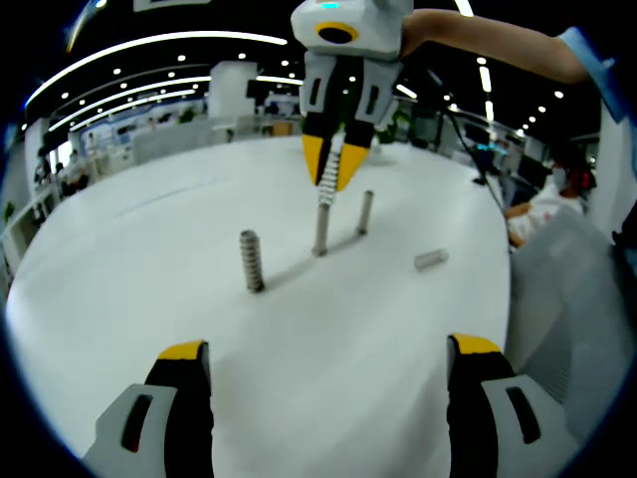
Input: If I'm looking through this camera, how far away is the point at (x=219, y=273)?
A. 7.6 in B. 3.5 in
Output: A.
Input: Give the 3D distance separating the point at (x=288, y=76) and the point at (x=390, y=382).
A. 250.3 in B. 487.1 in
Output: A.
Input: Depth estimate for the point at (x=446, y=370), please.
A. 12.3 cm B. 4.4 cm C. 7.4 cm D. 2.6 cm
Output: A.
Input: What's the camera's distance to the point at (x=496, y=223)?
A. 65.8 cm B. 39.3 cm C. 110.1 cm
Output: B.
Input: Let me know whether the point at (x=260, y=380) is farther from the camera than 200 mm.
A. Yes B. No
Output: B.
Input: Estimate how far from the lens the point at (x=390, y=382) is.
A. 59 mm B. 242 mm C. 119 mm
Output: C.
